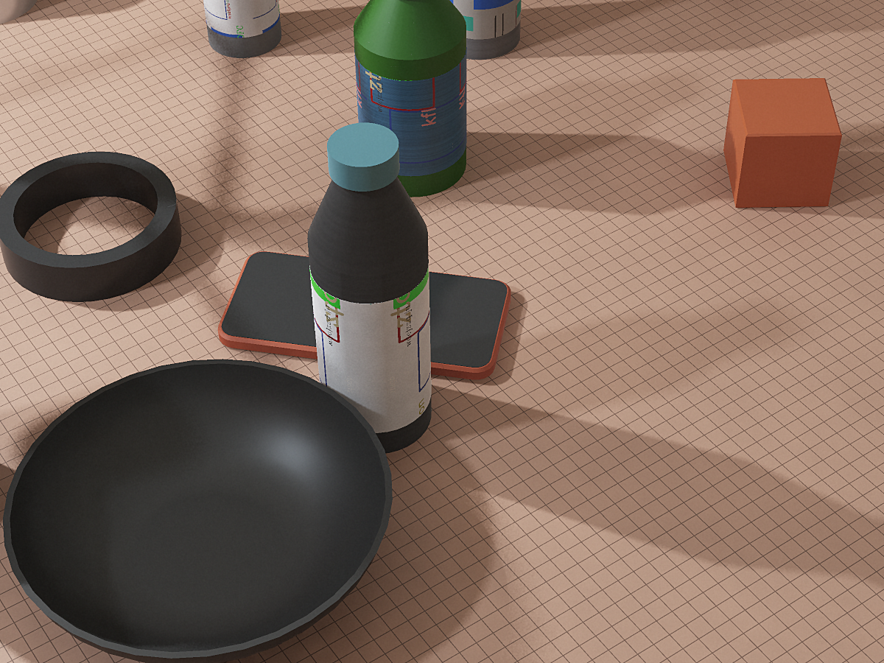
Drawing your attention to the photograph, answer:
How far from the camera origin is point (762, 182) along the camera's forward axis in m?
0.911

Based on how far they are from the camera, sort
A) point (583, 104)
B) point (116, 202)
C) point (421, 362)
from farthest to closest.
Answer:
point (583, 104) > point (116, 202) > point (421, 362)

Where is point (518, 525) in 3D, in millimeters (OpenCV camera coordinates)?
(35, 88, 766)

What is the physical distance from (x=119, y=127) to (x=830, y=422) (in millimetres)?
444

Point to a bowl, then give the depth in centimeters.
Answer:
[198, 511], 76.9 centimeters

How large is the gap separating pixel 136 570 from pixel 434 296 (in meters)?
0.216

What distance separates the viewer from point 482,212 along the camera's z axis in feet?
3.031

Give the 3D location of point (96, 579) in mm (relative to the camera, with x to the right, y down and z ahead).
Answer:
(-152, 109, 738)

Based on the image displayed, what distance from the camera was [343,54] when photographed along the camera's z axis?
3.387ft

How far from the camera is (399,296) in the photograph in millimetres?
732

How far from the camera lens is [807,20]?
1.053 m

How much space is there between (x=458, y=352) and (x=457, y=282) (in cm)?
5.1

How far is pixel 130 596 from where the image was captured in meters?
0.734

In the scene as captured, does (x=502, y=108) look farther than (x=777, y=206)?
Yes

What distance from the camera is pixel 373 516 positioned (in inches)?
28.92

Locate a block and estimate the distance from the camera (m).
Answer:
(781, 142), 0.892 m

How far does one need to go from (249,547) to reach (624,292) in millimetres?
249

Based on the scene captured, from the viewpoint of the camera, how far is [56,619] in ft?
2.233

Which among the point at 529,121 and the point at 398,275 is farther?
the point at 529,121
